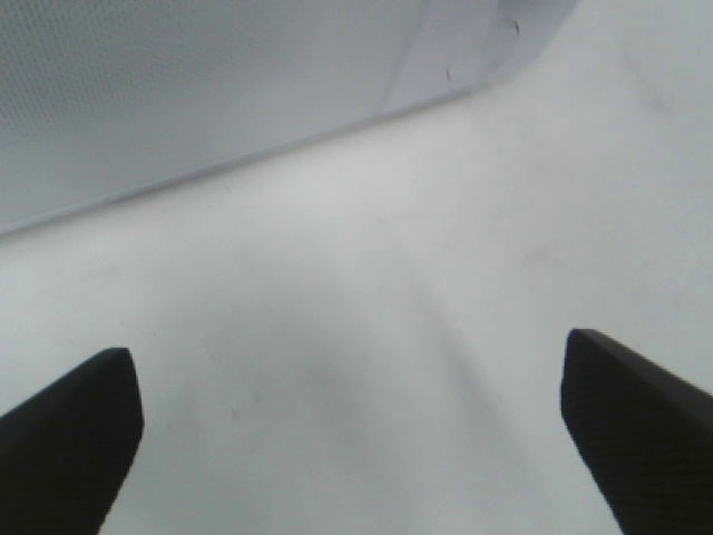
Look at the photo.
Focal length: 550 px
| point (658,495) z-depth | 7.7 centimeters |
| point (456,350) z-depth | 26.2 centimeters |
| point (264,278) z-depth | 26.2 centimeters |
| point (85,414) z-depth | 9.2 centimeters |
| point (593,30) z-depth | 39.4 centimeters |
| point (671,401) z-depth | 8.7 centimeters |
